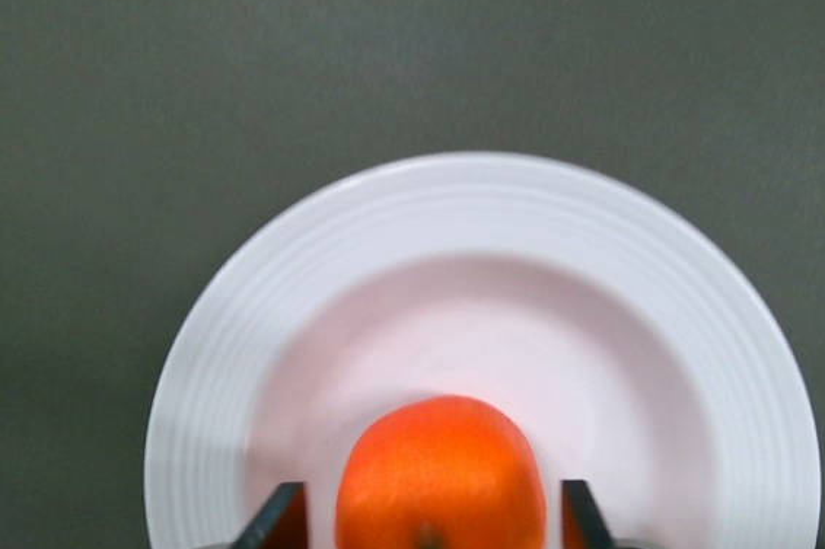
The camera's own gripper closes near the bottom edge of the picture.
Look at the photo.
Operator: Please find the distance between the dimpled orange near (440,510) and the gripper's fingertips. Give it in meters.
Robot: 0.020 meters
